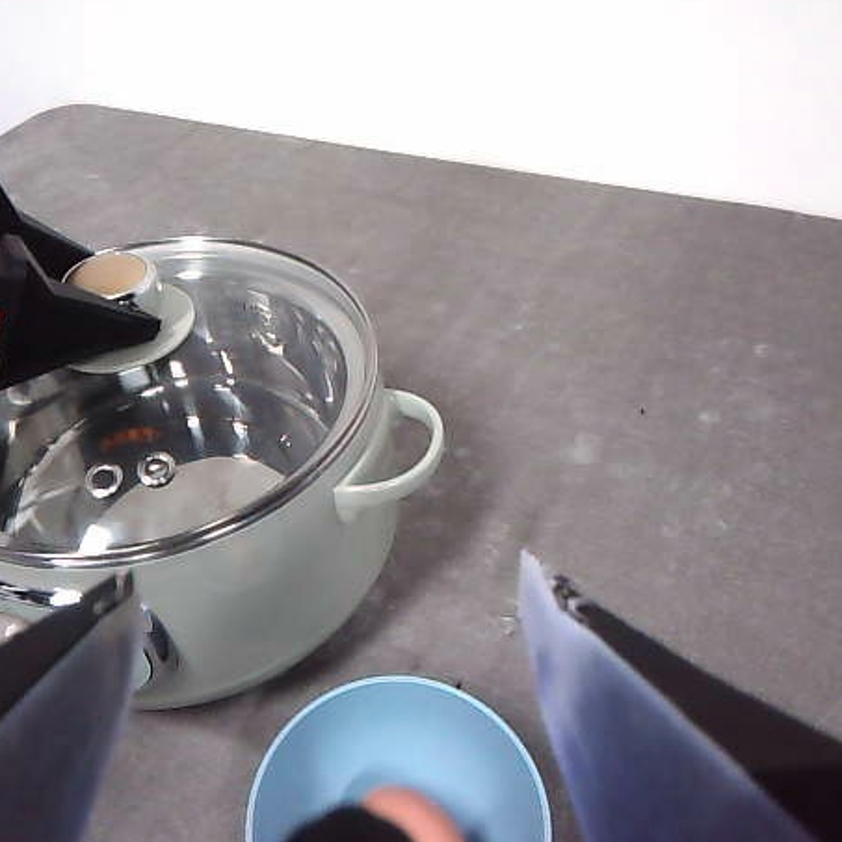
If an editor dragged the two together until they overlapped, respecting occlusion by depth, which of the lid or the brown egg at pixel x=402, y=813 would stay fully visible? the brown egg
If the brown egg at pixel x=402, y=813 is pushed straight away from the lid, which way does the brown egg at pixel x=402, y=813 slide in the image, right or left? right
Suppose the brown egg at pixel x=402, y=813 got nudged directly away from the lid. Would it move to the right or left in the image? right
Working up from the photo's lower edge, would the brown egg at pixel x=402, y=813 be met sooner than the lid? yes
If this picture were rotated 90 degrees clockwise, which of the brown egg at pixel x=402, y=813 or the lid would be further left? the brown egg
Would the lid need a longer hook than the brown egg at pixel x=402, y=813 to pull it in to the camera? yes
